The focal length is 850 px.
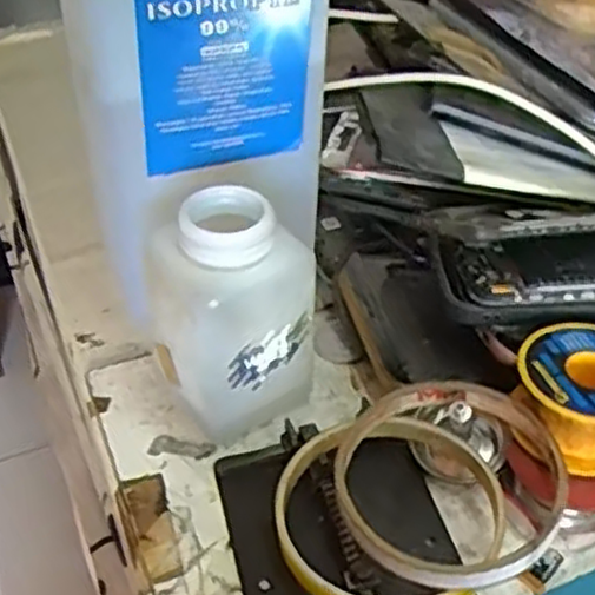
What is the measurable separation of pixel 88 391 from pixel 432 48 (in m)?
0.226

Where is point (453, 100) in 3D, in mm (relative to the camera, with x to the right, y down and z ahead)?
(70, -89, 386)

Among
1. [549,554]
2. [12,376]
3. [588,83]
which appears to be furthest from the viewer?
[12,376]

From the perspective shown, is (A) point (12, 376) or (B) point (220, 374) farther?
(A) point (12, 376)

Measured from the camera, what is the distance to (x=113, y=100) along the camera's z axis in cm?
32.2

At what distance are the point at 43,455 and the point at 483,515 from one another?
1.309 m

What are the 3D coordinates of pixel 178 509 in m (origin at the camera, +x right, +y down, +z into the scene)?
(-0.046, 0.082, 0.326)

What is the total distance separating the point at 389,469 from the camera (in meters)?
0.336

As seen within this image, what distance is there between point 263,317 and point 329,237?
0.131 m

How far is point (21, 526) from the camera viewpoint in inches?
57.26

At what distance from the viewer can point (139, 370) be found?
0.379 metres

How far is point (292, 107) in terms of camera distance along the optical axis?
349 mm

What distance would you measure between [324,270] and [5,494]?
48.41 inches

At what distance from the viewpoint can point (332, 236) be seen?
43.4cm

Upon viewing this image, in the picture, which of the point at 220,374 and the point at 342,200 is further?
the point at 342,200

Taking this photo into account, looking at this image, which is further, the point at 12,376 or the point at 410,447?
the point at 12,376

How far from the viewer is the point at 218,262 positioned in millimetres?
301

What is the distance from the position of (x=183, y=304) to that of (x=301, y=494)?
0.289 feet

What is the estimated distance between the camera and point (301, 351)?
341 millimetres

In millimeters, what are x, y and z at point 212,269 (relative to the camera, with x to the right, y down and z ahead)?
(-30, -10, 302)

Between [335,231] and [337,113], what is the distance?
0.209 feet

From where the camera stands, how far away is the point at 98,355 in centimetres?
39.6

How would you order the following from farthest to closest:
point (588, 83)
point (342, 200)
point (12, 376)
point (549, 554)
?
point (12, 376) > point (342, 200) > point (588, 83) > point (549, 554)
